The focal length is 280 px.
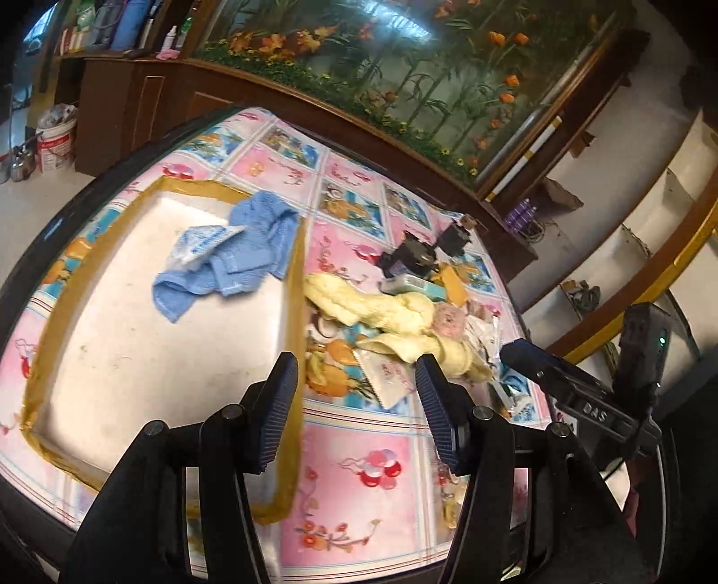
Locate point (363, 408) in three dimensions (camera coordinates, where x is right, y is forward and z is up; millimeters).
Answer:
(7, 245, -107)

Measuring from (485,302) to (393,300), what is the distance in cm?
32.9

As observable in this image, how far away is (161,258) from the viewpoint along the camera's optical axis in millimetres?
217

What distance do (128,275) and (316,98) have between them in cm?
126.3

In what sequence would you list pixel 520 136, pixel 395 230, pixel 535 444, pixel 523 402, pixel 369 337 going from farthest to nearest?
1. pixel 520 136
2. pixel 395 230
3. pixel 523 402
4. pixel 369 337
5. pixel 535 444

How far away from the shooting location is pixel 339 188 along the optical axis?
503 mm

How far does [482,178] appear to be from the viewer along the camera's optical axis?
1405 millimetres

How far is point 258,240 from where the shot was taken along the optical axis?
0.795 feet

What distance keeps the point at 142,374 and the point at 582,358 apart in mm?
1603

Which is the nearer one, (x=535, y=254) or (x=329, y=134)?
(x=329, y=134)

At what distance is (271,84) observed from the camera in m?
0.948

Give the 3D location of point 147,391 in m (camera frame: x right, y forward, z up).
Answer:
(-0.150, 0.149, -0.071)

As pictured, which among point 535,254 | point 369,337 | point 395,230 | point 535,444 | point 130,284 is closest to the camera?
point 535,444

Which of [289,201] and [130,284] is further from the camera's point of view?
[289,201]

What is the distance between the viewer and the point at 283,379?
3.96 inches

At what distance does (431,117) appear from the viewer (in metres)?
1.198

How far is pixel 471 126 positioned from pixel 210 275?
1549mm

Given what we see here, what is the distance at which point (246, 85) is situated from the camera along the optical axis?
3.047 ft

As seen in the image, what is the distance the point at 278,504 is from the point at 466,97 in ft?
5.352

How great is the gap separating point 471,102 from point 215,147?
4.477 feet

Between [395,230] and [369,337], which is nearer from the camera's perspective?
[369,337]

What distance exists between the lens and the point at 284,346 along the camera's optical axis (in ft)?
0.790

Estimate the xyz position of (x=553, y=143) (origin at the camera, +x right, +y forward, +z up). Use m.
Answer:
(1.230, 1.198, 0.936)
